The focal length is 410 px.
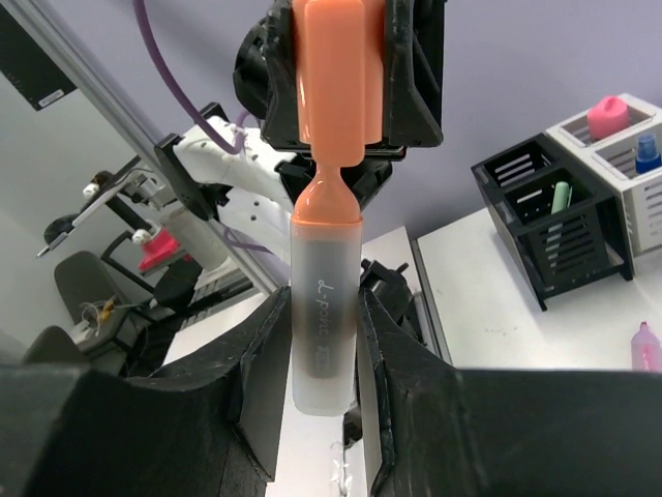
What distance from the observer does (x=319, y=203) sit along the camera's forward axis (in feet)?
0.411

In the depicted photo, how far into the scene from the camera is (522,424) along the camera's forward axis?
31 millimetres

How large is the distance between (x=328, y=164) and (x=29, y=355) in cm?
180.1

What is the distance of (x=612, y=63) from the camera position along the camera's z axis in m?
0.634

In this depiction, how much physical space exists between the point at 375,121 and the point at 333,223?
1.30 inches

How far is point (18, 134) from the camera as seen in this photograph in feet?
6.903

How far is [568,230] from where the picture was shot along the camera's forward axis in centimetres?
44.8

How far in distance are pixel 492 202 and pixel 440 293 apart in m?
0.176

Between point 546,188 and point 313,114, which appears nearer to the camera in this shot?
point 313,114

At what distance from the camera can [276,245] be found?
19.70 inches

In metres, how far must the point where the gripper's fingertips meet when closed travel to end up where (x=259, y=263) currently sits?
0.691

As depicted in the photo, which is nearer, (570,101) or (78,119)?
(570,101)

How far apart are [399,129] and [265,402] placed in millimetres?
102

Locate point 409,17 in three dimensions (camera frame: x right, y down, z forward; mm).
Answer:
(17, -58, 102)

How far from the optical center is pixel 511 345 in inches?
19.46

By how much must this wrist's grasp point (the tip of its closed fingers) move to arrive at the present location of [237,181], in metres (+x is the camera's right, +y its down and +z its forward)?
(-0.101, -0.085, 0.273)

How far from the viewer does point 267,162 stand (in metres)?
0.358

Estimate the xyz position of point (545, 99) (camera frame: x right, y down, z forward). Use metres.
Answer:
(0.339, -0.240, 0.664)

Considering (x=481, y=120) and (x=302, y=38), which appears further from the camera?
(x=481, y=120)

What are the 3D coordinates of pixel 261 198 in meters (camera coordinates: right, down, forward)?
(-0.094, -0.057, 0.487)

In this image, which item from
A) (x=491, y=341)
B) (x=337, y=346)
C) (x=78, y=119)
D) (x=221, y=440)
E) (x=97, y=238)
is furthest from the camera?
(x=97, y=238)

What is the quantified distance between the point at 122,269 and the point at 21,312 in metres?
1.082

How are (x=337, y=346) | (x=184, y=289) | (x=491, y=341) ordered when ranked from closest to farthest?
(x=337, y=346)
(x=491, y=341)
(x=184, y=289)

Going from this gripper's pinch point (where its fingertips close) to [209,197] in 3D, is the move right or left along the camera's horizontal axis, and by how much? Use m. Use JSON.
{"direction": "left", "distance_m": 0.152}

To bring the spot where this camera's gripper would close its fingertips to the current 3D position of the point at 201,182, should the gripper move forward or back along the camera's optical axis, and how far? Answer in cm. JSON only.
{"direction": "forward", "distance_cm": 32.4}

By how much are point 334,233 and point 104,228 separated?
263.4cm

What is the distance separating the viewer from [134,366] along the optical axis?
2598 millimetres
